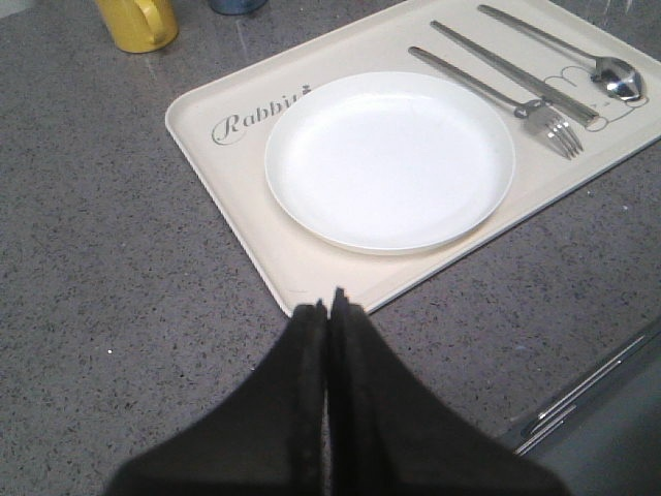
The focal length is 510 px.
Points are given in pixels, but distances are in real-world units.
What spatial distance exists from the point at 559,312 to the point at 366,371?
0.26 metres

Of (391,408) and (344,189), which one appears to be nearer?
(391,408)

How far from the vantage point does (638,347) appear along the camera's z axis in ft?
0.96

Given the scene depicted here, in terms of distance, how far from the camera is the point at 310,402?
0.08m

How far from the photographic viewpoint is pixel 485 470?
0.200 ft

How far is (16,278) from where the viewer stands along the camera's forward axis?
356 millimetres

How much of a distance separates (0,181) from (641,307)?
477 mm

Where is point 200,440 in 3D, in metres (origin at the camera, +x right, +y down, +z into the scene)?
(-0.017, 0.028, 0.065)

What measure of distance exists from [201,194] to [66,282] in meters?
0.11

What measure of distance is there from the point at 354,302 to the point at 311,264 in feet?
0.14

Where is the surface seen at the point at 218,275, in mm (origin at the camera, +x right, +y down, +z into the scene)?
(-77, 34, 346)

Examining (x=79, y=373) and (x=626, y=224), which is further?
(x=626, y=224)

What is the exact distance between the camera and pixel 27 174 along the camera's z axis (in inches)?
16.52

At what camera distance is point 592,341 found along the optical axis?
298 mm

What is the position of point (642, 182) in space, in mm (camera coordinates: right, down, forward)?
(223, -31, 366)

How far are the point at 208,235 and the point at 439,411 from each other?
31.1 cm

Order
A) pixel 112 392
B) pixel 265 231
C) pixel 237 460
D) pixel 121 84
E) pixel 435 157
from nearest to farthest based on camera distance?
1. pixel 237 460
2. pixel 112 392
3. pixel 265 231
4. pixel 435 157
5. pixel 121 84

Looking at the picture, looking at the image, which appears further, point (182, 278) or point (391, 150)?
point (391, 150)

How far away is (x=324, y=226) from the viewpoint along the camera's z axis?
35.4 centimetres

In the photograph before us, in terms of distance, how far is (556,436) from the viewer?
10.56 inches

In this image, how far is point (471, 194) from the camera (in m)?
0.36

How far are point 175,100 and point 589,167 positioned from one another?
0.34 m

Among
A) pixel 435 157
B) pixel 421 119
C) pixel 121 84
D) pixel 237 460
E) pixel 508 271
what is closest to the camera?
pixel 237 460
